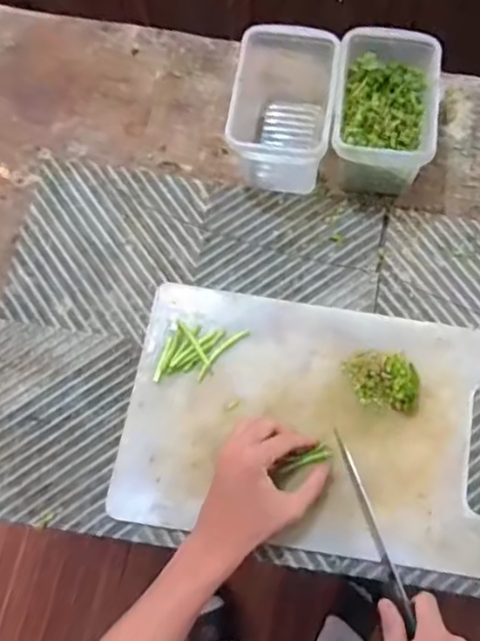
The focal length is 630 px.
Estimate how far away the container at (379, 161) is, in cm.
68.6
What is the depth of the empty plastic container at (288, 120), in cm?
68.7
